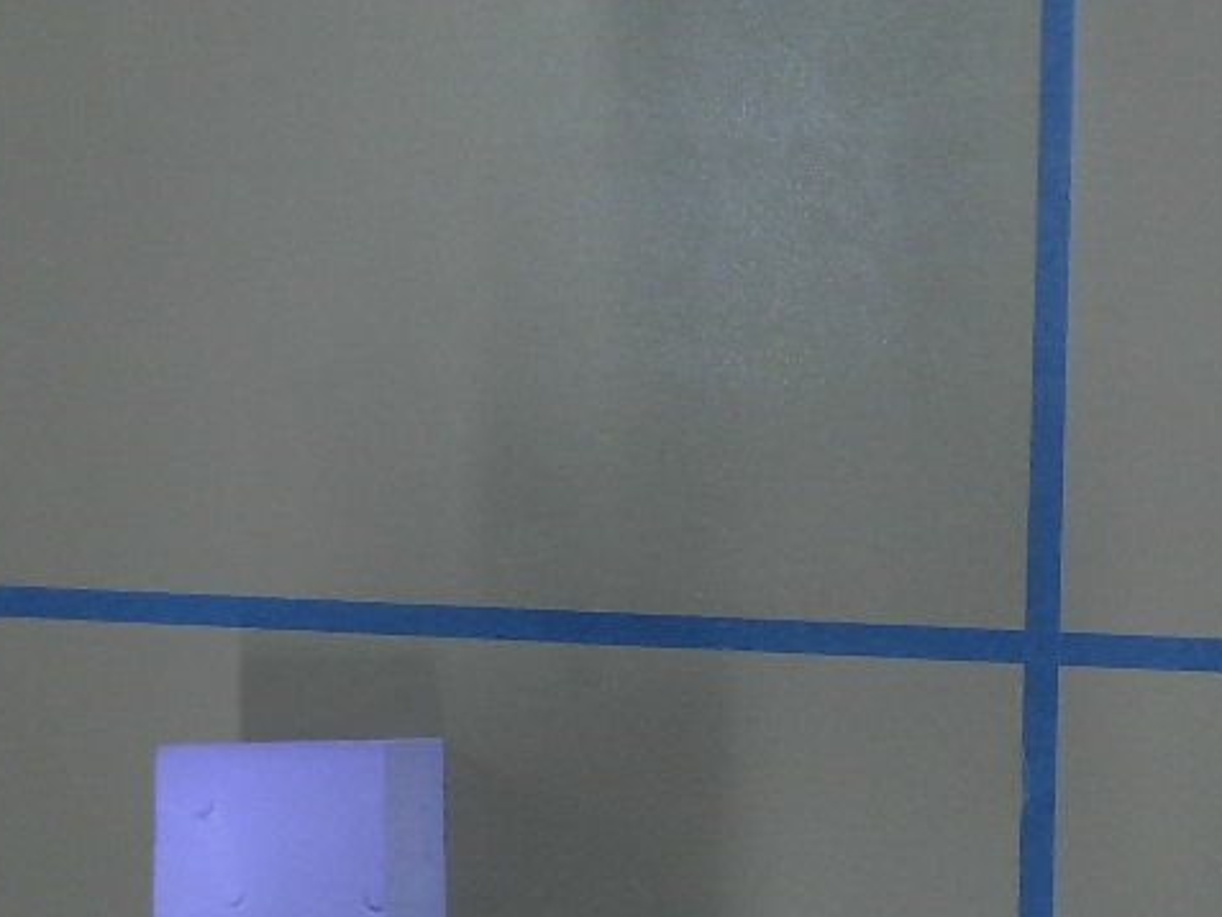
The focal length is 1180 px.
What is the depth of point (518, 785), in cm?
36.1
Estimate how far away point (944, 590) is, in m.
0.358
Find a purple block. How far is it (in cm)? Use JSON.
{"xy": [298, 851], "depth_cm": 30.2}
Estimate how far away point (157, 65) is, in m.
0.391
